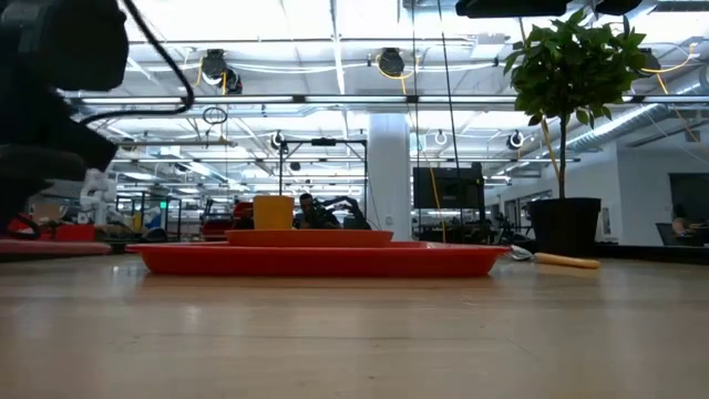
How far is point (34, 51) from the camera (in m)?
0.264
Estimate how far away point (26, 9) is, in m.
0.256
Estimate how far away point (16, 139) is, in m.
0.246
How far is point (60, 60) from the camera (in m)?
0.260
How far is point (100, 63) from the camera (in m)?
0.273
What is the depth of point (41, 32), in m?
0.248
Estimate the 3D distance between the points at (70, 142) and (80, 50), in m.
0.107
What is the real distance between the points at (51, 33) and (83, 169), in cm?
9.6
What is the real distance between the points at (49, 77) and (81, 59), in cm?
7.8
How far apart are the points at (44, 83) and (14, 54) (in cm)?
2.7
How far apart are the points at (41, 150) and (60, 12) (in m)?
0.095
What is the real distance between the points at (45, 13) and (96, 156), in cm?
14.1
